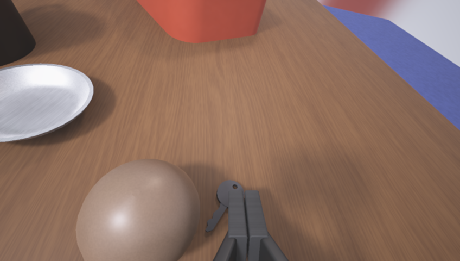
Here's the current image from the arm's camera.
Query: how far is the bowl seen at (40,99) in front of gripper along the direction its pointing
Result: approximately 5.4 cm
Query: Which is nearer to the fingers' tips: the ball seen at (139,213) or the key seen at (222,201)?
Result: the key
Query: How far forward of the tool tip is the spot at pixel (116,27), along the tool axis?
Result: approximately 19.4 cm
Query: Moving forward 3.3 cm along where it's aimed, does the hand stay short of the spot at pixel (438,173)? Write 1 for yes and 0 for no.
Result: 1
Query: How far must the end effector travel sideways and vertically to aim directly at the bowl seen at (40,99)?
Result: left: 17.0 cm and up: 6.1 cm
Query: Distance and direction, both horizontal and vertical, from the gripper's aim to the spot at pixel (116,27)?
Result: left: 16.8 cm and up: 13.6 cm
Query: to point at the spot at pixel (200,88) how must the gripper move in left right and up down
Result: left: 4.2 cm and up: 6.1 cm
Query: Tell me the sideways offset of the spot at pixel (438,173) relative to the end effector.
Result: right: 21.9 cm
